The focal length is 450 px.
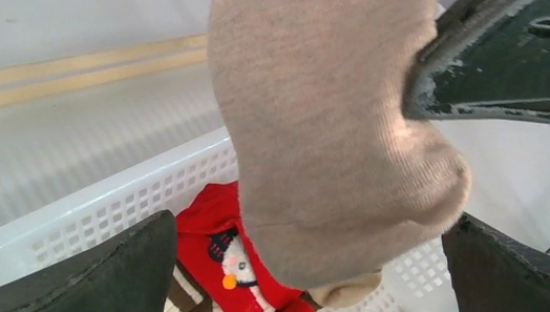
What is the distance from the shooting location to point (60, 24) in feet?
1.658

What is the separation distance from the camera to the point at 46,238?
11.55 inches

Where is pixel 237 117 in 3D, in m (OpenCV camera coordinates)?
(-0.011, -0.012, 0.136)

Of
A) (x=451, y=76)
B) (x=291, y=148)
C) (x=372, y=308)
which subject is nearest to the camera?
(x=451, y=76)

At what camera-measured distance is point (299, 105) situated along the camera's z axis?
0.406 ft

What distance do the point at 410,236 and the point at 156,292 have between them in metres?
0.073

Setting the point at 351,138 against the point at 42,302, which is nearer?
the point at 42,302

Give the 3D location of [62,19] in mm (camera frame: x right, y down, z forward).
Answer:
(-228, -147, 510)

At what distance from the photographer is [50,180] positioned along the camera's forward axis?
41.1 cm

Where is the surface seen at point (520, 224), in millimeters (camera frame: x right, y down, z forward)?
(323, 90, 564)

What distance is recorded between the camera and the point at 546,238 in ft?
1.857

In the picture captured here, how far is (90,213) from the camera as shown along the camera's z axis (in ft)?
1.007

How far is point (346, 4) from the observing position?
12.0cm

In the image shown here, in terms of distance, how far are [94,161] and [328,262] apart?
0.356 m

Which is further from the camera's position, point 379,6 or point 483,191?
point 483,191

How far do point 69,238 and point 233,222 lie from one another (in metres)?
0.111

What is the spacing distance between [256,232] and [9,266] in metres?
0.212

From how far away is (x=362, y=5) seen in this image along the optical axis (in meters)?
0.117

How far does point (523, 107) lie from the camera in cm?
11.2

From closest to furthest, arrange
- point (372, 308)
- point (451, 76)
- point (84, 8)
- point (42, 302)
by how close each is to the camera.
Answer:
1. point (42, 302)
2. point (451, 76)
3. point (372, 308)
4. point (84, 8)

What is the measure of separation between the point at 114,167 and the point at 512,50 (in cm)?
39.2

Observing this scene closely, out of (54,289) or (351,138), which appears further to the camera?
(351,138)

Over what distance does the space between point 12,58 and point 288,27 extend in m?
0.431
